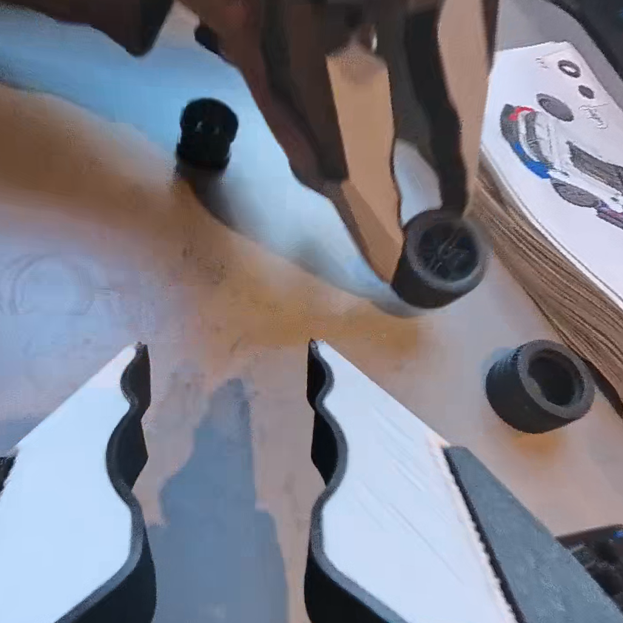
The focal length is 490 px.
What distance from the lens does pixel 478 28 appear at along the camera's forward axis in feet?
0.728

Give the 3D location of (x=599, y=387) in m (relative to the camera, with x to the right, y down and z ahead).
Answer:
(0.153, 0.047, 0.292)

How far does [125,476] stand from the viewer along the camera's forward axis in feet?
0.259

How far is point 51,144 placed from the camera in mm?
252

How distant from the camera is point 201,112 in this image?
0.277 metres

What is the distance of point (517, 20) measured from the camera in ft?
1.555

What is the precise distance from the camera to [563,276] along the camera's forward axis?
0.962 ft

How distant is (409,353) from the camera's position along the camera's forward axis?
0.260 m

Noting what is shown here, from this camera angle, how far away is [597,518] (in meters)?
0.245

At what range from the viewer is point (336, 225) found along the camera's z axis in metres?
0.290

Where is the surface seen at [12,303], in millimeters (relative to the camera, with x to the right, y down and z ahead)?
(-132, -3, 200)
